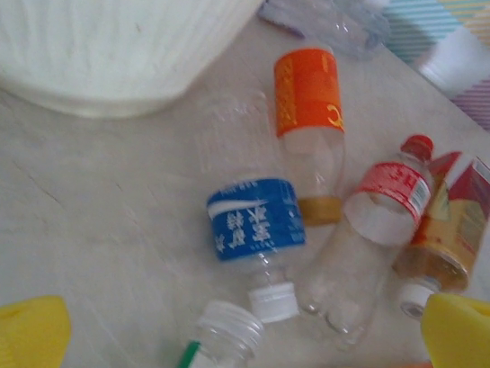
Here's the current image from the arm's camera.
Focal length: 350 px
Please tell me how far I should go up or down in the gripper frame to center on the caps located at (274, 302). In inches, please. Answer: 3.8 inches down
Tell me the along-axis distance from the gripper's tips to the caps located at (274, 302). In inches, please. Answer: 3.9 inches
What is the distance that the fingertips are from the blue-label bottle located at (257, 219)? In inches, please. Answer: 5.1 inches
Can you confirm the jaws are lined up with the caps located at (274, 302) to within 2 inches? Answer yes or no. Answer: no
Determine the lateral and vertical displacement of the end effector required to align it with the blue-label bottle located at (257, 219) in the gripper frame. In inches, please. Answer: 0.4 inches right, 1.8 inches down
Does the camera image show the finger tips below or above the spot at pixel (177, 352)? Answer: above
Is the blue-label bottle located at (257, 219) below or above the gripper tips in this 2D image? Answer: above
